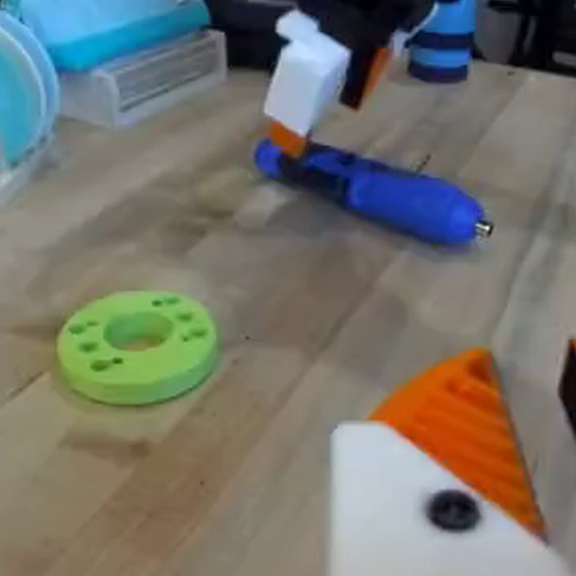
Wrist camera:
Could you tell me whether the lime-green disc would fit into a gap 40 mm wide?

No

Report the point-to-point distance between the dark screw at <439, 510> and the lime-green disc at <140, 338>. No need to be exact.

378 mm

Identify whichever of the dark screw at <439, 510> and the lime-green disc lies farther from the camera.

The lime-green disc

